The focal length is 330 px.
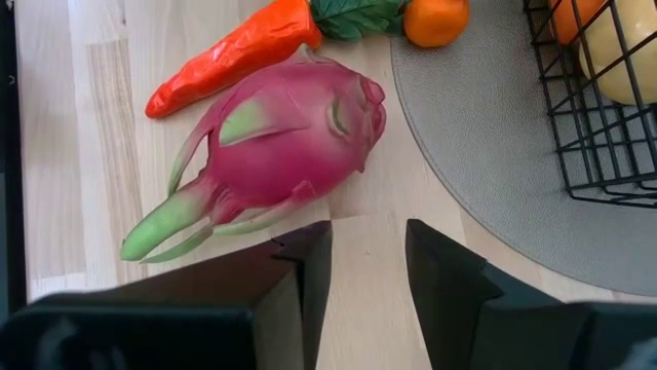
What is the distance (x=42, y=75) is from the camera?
0.266m

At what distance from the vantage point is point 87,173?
9.99 inches

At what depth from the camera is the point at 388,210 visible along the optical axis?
24.4 cm

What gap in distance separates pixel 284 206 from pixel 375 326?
118mm

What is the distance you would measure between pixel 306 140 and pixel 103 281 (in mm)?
196

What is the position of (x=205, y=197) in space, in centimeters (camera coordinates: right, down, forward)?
(-6.8, 0.6, 18.2)

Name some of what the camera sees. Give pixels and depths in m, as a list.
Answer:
- grey mat (482, 185): 0.243 m
- dragon fruit (276, 134): 0.162 m

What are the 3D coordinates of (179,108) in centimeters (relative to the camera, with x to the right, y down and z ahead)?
(-11.5, -5.9, 25.4)

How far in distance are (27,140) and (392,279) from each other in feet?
0.984

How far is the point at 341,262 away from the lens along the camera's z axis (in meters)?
0.240

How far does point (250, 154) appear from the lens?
0.167m

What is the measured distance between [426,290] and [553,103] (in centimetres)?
23.4

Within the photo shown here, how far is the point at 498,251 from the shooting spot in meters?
0.238

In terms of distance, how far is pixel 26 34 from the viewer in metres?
0.271

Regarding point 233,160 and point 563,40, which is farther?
point 563,40

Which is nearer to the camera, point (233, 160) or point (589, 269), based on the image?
point (233, 160)

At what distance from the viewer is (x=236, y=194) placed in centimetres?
18.1

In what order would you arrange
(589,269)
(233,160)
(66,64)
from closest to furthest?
(233,160)
(589,269)
(66,64)
